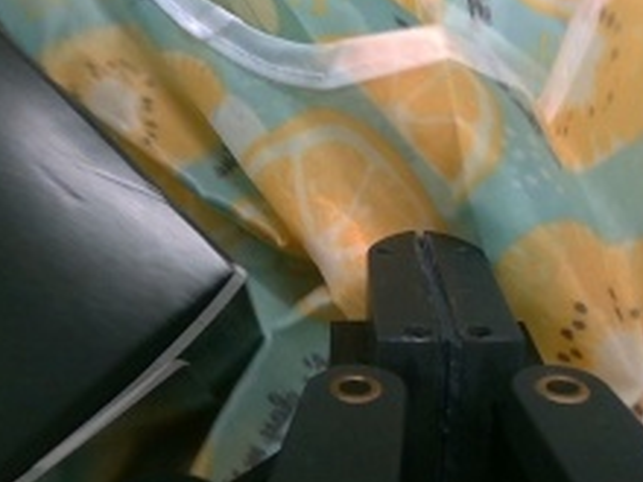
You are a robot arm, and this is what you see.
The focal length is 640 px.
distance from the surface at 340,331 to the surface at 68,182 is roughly 4.3 cm
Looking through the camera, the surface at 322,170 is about 12.3 cm away.
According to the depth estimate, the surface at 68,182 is 9.1 cm from the camera.
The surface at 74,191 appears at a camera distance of 9.0 cm.
